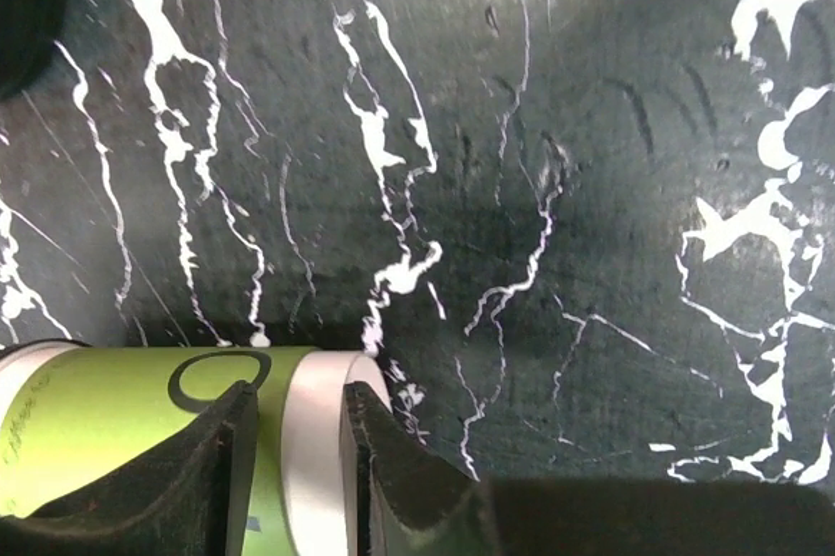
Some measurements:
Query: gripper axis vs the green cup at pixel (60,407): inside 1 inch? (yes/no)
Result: no
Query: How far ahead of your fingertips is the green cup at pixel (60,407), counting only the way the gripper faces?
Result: 0.3 inches
